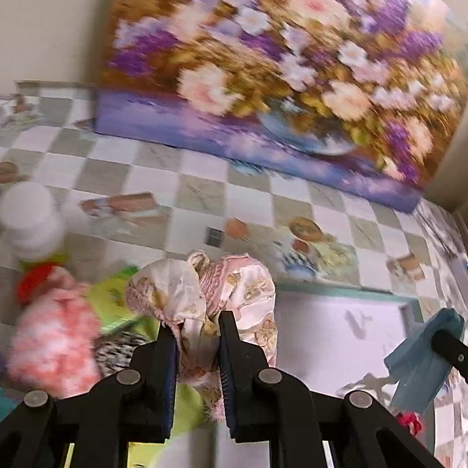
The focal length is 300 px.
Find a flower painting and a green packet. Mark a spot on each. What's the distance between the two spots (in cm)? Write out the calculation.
Flower painting: at (263, 40), depth ≈ 31.9 cm
Green packet: at (104, 296), depth ≈ 26.9 cm
Gap across the image ≈ 36.4 cm
Depth gap = 31.9 - 26.9 = 5.0 cm
Distance = √(gap across the image² + depth gap²) = √(36.4² + 5.0²) = 36.7 cm
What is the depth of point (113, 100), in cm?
38.3
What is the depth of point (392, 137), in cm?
38.3
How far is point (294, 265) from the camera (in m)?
0.356
